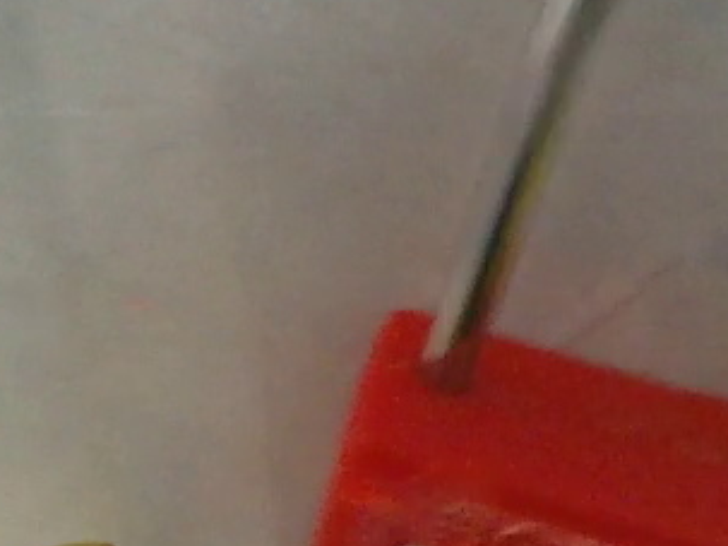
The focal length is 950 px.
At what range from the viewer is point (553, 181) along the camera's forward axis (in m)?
0.075

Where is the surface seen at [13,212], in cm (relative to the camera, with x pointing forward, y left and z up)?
(8.5, 3.0, 0.5)

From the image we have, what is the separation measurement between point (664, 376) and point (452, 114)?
1.17 inches

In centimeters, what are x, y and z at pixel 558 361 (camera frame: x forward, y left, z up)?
(8.1, -1.7, -0.8)

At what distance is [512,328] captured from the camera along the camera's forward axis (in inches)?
3.20

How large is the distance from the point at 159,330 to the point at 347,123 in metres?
0.027

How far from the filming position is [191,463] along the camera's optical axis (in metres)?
0.094

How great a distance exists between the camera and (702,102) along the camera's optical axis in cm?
7.0

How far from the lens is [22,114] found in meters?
0.081

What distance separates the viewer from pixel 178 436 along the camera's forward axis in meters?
0.093

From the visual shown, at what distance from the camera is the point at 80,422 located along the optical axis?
9.4 cm

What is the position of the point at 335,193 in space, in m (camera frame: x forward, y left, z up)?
(0.079, 0.002, 0.007)

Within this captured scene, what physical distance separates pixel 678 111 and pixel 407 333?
0.094ft

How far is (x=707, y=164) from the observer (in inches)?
2.83

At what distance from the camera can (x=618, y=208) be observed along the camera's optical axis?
0.075 metres

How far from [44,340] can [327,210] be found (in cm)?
3.1

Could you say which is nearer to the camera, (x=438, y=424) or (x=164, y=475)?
(x=438, y=424)

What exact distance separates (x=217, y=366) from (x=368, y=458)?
0.081 ft
